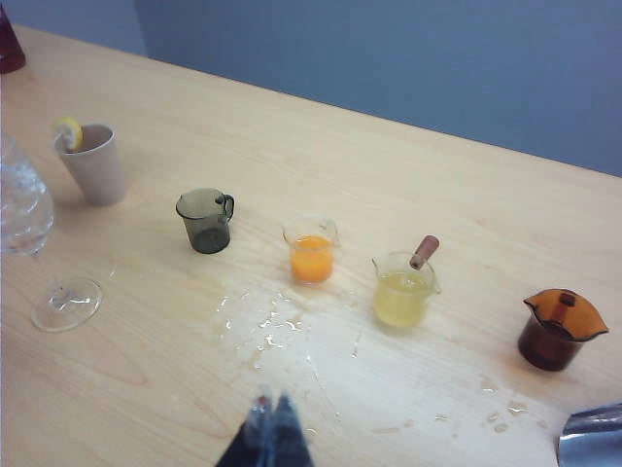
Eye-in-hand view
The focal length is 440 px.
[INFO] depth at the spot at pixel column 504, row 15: 125.6cm
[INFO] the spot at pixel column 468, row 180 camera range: 64.9cm
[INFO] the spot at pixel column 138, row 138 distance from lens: 74.2cm
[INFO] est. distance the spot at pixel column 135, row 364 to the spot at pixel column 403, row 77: 138.5cm
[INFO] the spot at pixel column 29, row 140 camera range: 74.1cm
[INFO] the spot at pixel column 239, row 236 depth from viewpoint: 57.0cm
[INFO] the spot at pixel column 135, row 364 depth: 44.0cm
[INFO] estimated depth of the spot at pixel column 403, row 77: 155.0cm
